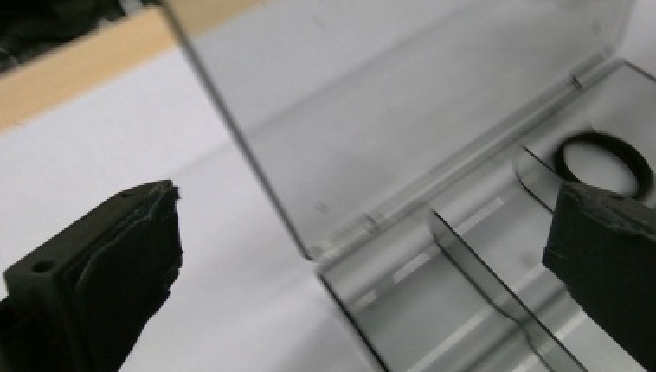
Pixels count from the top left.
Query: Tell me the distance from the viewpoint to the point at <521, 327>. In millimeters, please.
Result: 166 millimeters.
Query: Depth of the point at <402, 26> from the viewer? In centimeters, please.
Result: 27.6 centimeters.
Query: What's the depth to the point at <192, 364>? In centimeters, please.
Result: 17.6 centimeters.
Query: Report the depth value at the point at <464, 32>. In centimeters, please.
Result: 26.6 centimeters.
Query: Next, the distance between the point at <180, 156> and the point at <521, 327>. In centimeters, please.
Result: 21.1 centimeters.
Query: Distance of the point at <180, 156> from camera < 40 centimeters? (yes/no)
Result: Yes.
